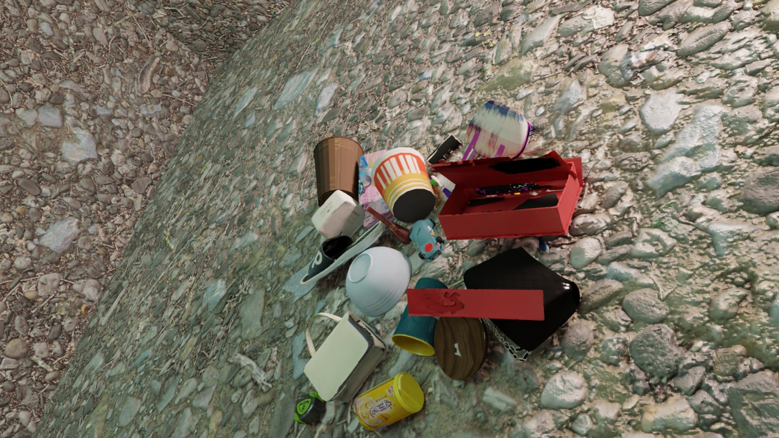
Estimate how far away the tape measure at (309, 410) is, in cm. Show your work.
Endpoints: (310, 392), (310, 425)
Actual size: about 6.4 cm
Size in pixels = 425 - 392 = 33 px
Focal length: about 560 px
Distance from the camera = focal length * actual size / size in pixels = 560 * 6.4 / 33 = 108.6 cm
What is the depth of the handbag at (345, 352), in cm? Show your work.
Endpoints: (348, 311), (347, 402)
Actual size: about 17.5 cm
Size in pixels = sqrt((348 - 347)^2 + (402 - 311)^2) = 91 px
Distance from the camera = focal length * actual size / size in pixels = 560 * 17.5 / 91 = 107.7 cm
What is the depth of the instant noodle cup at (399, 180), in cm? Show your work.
Endpoints: (391, 149), (415, 222)
Actual size: about 16.3 cm
Size in pixels = sqrt((415 - 391)^2 + (222 - 149)^2) = 77 px
Distance from the camera = focal length * actual size / size in pixels = 560 * 16.3 / 77 = 118.5 cm
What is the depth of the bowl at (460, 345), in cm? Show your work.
Endpoints: (460, 317), (460, 380)
Actual size: about 10.0 cm
Size in pixels = 380 - 317 = 63 px
Distance from the camera = focal length * actual size / size in pixels = 560 * 10.0 / 63 = 88.9 cm
